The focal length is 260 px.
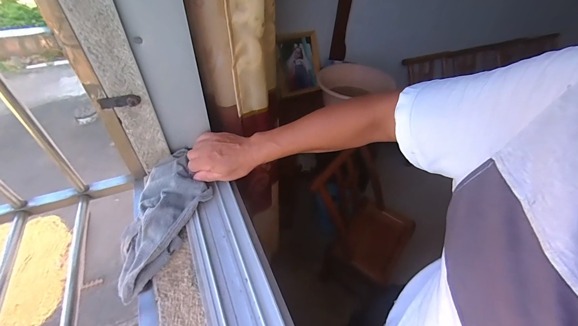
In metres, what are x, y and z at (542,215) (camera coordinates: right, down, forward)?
(0.174, 0.036, 0.181)

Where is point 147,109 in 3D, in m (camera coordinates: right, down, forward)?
(-0.254, -0.097, 0.472)

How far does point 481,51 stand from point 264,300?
2.321 meters

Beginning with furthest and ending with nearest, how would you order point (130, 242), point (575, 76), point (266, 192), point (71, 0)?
1. point (266, 192)
2. point (130, 242)
3. point (71, 0)
4. point (575, 76)

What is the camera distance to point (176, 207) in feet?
1.491

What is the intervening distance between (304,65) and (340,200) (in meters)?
0.698

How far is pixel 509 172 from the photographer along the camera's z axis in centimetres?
21.1

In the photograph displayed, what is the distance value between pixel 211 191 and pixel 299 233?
0.839m

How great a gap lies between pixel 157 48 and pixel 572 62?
467mm

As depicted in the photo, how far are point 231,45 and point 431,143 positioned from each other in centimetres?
37.5

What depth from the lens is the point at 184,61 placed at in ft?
1.376

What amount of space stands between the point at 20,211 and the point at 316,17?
1220 mm

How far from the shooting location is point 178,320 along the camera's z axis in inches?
14.46

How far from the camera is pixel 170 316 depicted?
370 mm

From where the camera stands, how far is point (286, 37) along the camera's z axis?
1255mm

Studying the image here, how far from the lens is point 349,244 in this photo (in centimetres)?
118.5

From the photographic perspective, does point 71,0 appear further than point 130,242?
No

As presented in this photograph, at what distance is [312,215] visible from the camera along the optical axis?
4.104ft

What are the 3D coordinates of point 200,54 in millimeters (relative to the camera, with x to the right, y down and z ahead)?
(-182, -223, 540)

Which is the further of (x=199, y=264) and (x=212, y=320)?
(x=199, y=264)

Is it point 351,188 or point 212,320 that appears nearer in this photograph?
point 212,320

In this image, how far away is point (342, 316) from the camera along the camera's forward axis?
1.158 metres

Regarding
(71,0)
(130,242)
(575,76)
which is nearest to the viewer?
(575,76)
